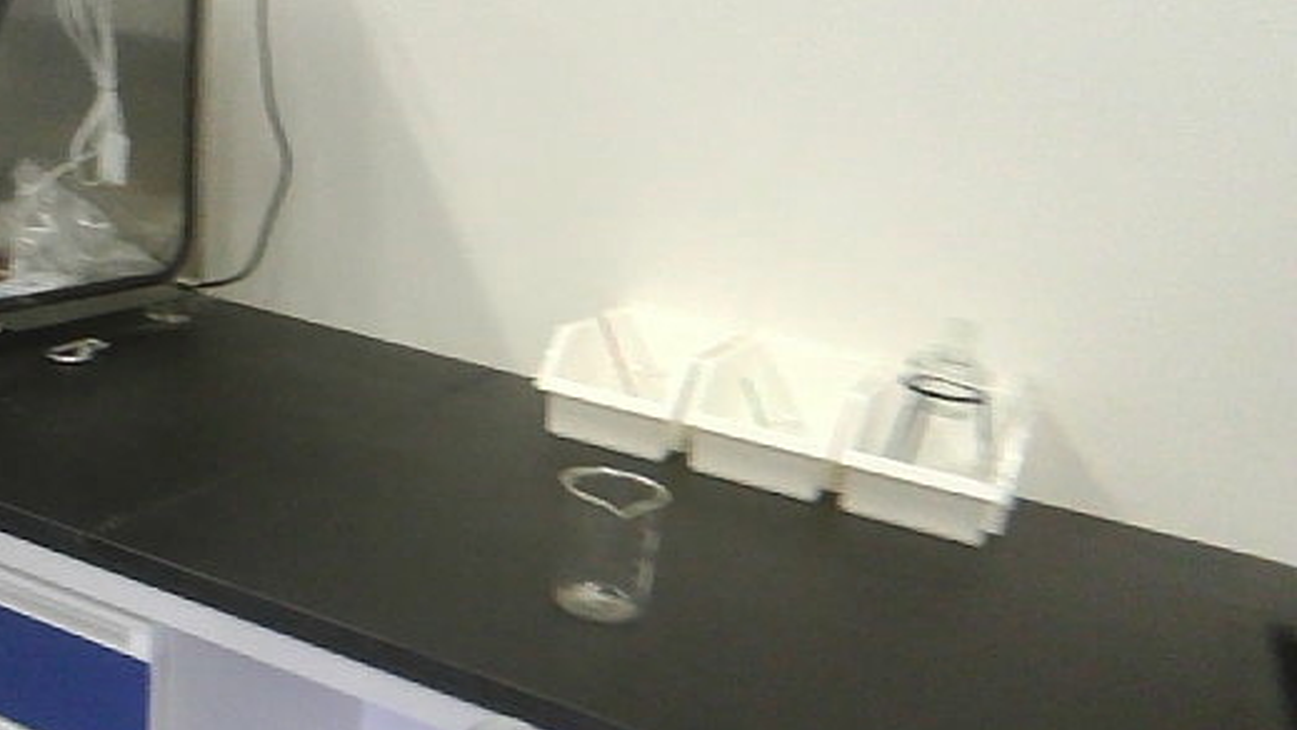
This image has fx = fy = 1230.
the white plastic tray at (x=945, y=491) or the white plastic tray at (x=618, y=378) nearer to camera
The white plastic tray at (x=945, y=491).
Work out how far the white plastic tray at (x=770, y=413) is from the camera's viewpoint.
144.1 centimetres.
